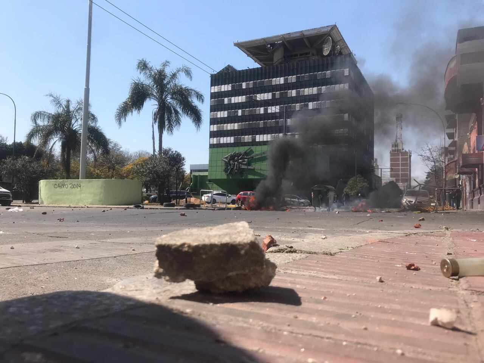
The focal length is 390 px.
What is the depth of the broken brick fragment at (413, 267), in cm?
335.4
